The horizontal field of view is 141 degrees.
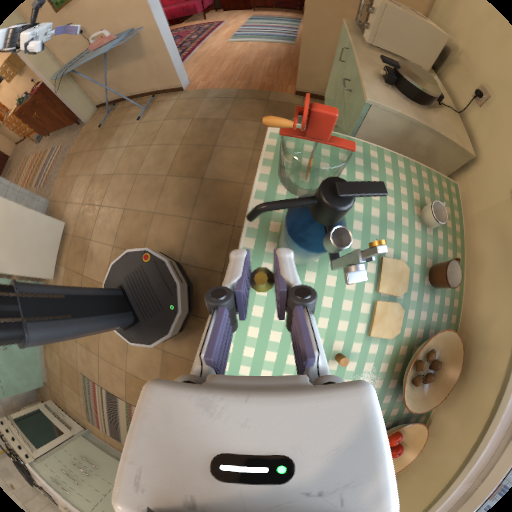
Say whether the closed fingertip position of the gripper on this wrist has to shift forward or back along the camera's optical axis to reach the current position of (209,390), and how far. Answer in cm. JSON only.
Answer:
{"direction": "back", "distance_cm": 8.7}

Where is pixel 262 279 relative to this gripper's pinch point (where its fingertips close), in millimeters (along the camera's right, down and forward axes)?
(0, 1, -14)

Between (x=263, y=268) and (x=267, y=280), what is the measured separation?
1.2cm

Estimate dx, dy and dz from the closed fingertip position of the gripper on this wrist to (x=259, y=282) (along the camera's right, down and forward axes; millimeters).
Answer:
(-2, 3, -14)

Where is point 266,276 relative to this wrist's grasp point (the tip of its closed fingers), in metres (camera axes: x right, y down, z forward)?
(0.002, -0.001, -0.014)

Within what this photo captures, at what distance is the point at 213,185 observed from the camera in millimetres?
1335

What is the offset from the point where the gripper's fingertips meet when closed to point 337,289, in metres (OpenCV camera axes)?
(0.187, 0.065, 0.321)

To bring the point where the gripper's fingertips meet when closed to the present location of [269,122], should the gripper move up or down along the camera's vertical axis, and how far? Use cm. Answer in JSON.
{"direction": "up", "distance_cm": 22.7}

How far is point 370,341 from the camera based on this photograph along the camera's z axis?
431mm

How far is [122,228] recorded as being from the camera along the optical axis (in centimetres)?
132.9

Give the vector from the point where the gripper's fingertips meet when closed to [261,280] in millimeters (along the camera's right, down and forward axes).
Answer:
(-1, 2, -14)

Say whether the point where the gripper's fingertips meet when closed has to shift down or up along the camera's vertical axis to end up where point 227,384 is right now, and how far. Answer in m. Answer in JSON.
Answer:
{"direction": "down", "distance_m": 0.026}

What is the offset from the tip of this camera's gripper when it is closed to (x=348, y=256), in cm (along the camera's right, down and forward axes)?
(8.5, -1.2, 5.1)

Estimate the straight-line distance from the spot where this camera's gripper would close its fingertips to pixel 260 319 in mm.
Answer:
346

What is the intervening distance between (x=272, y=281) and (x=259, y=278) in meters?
0.017

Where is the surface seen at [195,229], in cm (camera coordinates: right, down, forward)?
(-39.0, -17.1, 129.3)

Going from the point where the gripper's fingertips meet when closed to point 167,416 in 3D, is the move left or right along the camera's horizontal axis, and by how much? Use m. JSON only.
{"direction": "left", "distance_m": 0.027}

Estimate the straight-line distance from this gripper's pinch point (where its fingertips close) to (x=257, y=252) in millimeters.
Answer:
344

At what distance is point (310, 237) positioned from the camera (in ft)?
0.923
